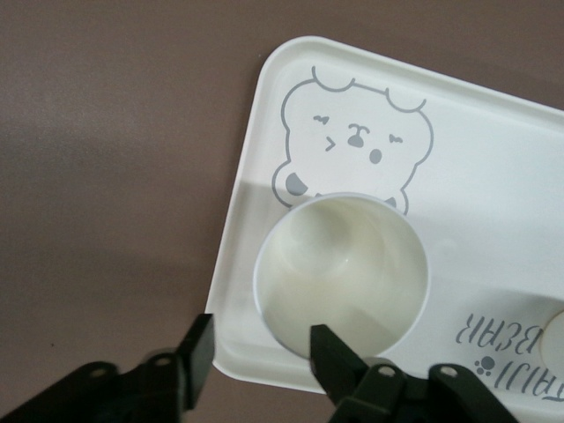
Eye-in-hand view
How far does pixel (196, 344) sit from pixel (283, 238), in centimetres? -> Around 10.0 centimetres.
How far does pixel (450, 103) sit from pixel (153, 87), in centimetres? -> Around 19.2 centimetres.
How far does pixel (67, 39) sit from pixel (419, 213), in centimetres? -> Around 24.7 centimetres.
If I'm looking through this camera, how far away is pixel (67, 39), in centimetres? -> Around 20.2 centimetres.
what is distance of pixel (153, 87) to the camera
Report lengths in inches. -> Around 8.3 inches.
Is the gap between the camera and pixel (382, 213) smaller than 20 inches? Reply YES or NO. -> YES.
